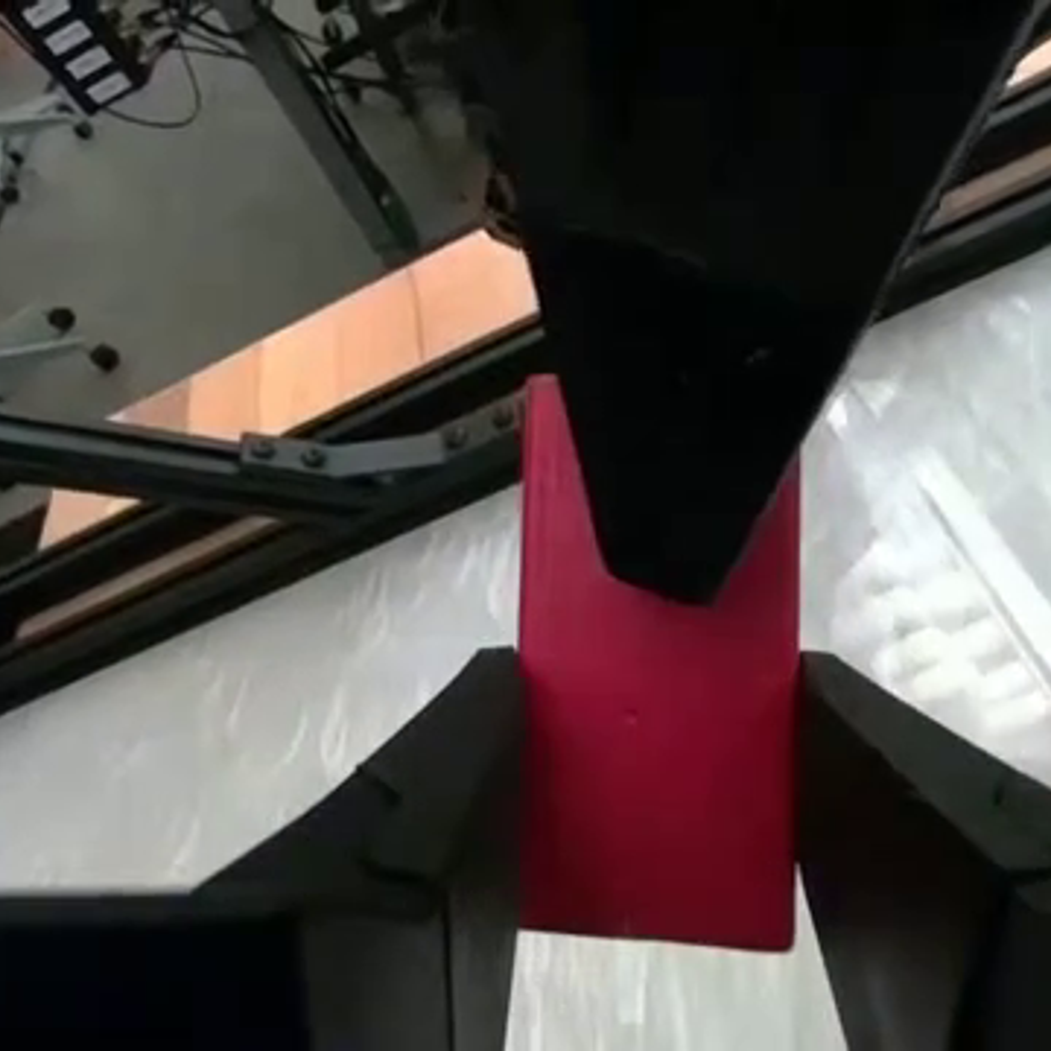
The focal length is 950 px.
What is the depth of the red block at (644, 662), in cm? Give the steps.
Real span ~ 2.9 cm
Edges: (520, 659), (797, 666)
Apparent span = sqrt((797 - 520)**2 + (666 - 659)**2) = 277 px
Distance from the camera = focal length * real span / apparent span = 950 * 2.9 / 277 = 9.9 cm
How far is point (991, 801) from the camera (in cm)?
6.9
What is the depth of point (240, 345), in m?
1.879
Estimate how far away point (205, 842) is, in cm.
33.8
